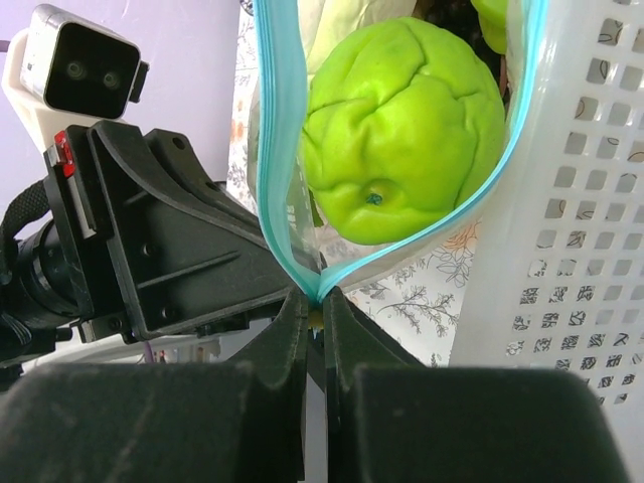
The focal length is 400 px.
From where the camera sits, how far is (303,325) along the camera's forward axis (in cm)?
10.5

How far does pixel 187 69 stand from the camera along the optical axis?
1.990 feet

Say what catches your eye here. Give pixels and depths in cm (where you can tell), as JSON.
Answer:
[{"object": "lumpy light green toy vegetable", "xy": [403, 131], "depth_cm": 11.3}, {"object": "thin light blue zipper strip", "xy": [274, 151]}]

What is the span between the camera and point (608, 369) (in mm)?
164

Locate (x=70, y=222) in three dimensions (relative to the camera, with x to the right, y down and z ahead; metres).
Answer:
(-0.108, -0.010, 0.169)

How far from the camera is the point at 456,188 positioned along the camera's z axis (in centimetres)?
12.2

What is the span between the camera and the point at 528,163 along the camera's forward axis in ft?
0.39

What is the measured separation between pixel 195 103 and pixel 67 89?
483mm

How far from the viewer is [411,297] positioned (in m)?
0.31

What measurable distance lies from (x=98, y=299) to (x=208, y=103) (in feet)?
1.79

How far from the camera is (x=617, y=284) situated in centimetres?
14.9

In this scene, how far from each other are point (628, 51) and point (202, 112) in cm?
62.1

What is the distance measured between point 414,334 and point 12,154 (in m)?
0.59

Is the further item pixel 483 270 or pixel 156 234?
pixel 156 234

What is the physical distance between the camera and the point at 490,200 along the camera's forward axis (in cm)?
12.9

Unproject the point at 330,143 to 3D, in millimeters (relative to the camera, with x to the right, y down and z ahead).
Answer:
(2, -31, 120)

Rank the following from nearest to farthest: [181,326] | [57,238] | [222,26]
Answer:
1. [181,326]
2. [57,238]
3. [222,26]

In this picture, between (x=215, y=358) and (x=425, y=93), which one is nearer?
(x=425, y=93)
